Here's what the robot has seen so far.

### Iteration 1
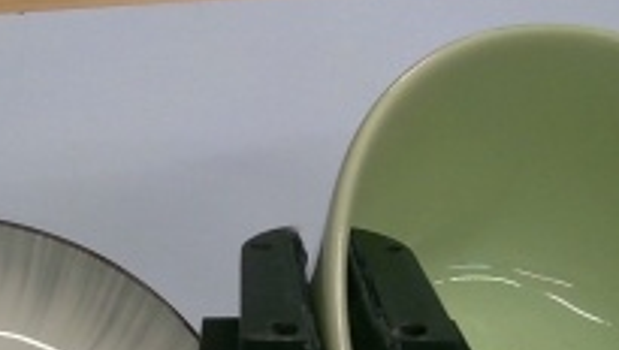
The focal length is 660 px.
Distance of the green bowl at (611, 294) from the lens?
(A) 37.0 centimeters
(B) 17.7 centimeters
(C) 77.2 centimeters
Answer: (B)

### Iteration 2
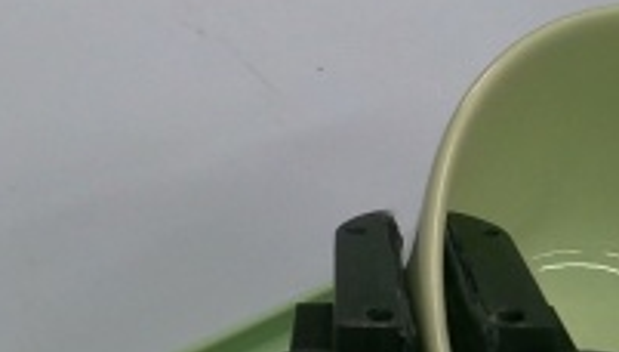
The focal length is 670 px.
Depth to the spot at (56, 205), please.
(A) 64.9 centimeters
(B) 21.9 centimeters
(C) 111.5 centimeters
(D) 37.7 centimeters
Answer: (B)
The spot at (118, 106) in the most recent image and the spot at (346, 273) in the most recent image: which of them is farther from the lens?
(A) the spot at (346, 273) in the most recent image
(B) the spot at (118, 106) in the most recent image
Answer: (B)
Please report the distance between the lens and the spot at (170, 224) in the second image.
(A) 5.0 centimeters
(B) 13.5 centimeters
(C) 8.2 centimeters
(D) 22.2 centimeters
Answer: (D)
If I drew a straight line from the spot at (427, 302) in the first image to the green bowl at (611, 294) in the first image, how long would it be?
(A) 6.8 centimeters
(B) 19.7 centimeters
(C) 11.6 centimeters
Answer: (C)
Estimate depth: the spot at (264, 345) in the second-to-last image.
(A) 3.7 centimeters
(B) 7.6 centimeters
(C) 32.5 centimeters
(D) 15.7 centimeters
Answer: (B)
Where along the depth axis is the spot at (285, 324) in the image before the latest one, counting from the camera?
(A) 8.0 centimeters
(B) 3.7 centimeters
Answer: (A)
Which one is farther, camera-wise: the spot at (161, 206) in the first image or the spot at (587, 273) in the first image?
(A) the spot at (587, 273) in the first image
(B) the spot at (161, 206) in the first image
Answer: (B)
